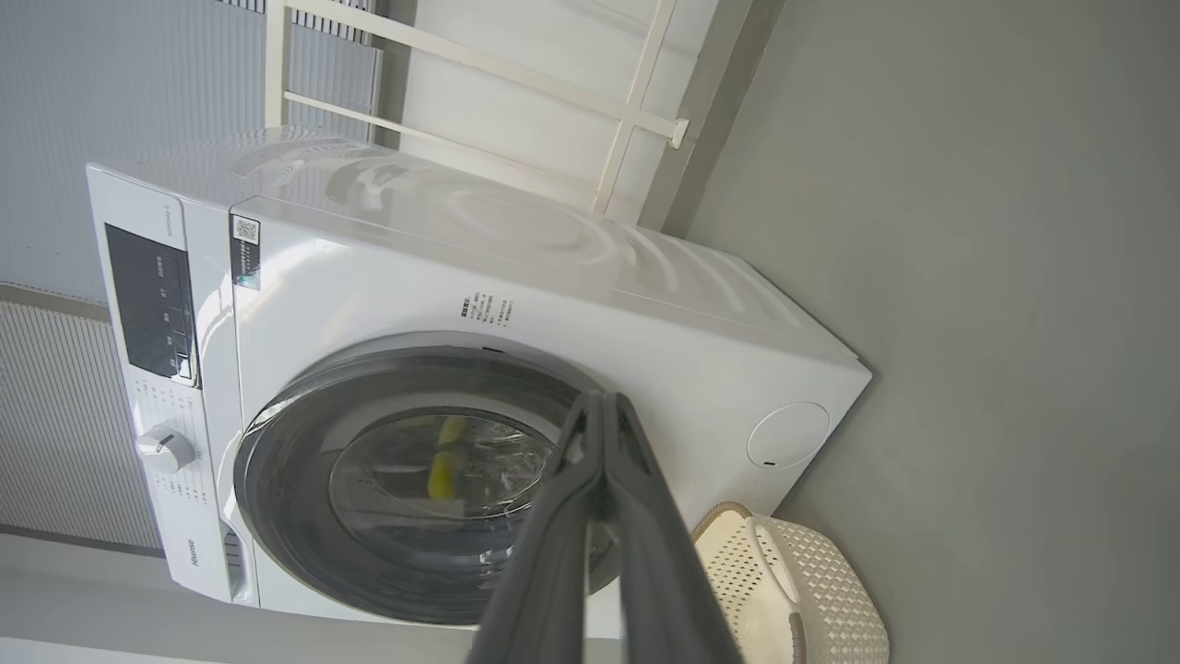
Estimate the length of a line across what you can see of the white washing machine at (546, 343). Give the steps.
True span ≈ 80.5 cm
Endpoints: (134, 423), (786, 297)
Span in the image = sqrt((786 - 134)^2 + (423 - 297)^2) = 664 px
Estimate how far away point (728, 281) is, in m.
0.64
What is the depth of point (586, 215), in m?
0.73
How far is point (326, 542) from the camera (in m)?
0.54
